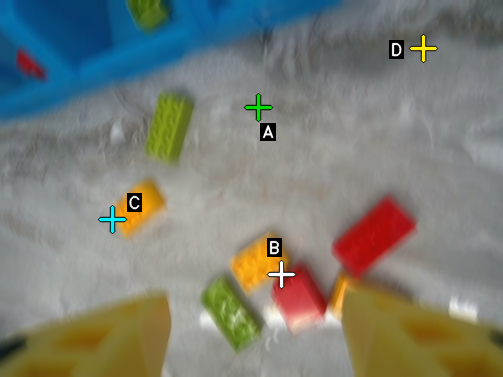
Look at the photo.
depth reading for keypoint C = 357 mm
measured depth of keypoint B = 273 mm
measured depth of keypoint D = 250 mm
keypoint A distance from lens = 297 mm
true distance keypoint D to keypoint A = 147 mm
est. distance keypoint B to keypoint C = 212 mm
